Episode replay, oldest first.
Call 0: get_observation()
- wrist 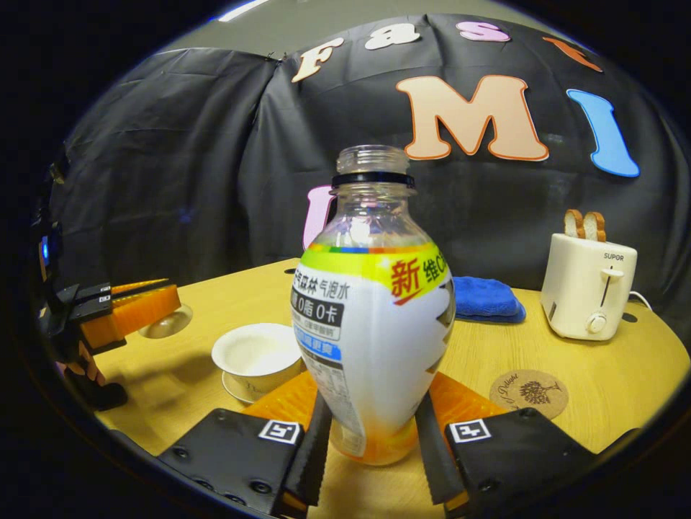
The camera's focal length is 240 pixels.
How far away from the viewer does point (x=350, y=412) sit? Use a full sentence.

The distance from the camera to point (x=350, y=412) is 0.077 m.

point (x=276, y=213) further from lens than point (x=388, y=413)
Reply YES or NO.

YES

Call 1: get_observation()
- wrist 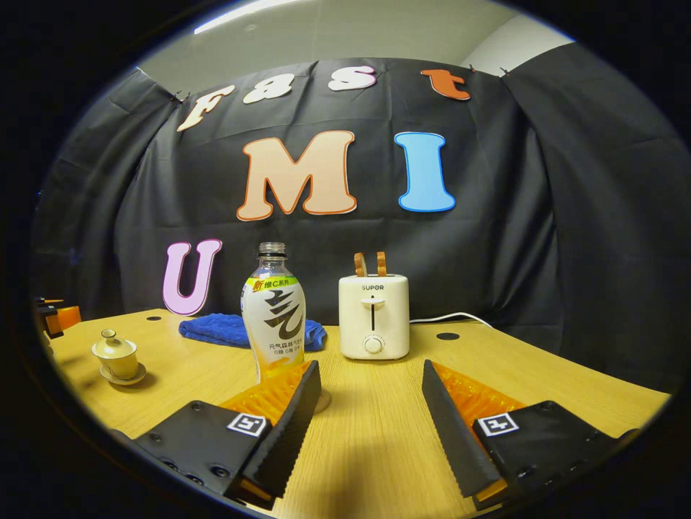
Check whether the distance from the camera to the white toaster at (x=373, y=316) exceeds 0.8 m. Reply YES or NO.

NO

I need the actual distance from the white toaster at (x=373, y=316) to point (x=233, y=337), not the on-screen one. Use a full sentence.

As the crow flies, the white toaster at (x=373, y=316) to point (x=233, y=337) is 0.321 m.

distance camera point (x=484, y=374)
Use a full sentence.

The range from the camera to point (x=484, y=374) is 0.265 m.

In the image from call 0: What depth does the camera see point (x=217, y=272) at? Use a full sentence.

Along the camera's viewing axis, point (x=217, y=272) is 0.801 m out.

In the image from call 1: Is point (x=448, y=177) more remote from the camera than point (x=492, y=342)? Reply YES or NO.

YES

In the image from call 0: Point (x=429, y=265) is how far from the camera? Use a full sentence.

Point (x=429, y=265) lies at roughly 0.069 m from the camera.

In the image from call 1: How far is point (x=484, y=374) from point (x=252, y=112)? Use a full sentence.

As the crow flies, point (x=484, y=374) to point (x=252, y=112) is 1.122 m.

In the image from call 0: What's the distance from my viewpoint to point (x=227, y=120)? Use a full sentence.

The camera is separated from point (x=227, y=120) by 0.628 m.

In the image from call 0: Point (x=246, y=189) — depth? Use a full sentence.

The image puts point (x=246, y=189) at a depth of 0.813 m.

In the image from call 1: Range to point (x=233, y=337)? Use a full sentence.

Point (x=233, y=337) appears at a camera distance of 0.448 m.

